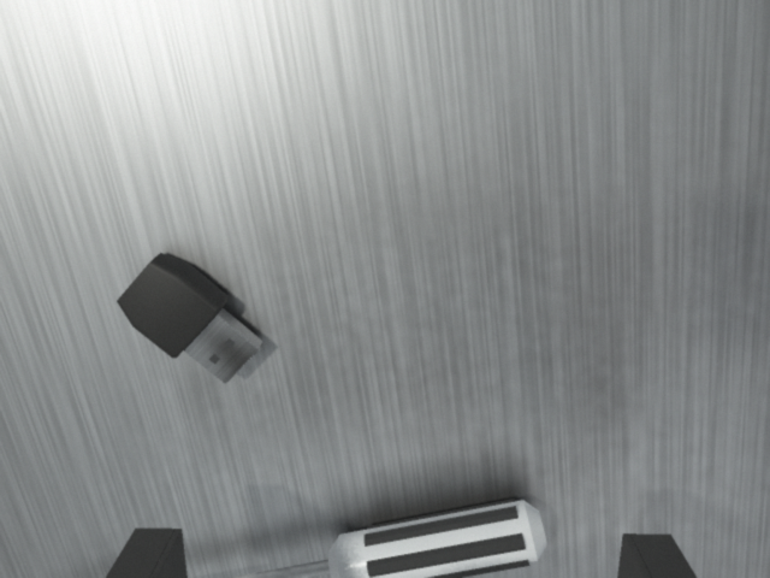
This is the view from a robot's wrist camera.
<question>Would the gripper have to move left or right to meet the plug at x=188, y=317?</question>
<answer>left</answer>
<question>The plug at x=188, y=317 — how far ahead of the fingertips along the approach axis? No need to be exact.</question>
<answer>~2 centimetres</answer>
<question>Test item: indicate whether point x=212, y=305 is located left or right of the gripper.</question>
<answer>left</answer>
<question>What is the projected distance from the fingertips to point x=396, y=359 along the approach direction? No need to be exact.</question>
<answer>~3 centimetres</answer>
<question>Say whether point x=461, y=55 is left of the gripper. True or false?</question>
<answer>false</answer>
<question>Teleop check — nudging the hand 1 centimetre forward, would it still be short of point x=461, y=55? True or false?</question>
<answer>true</answer>
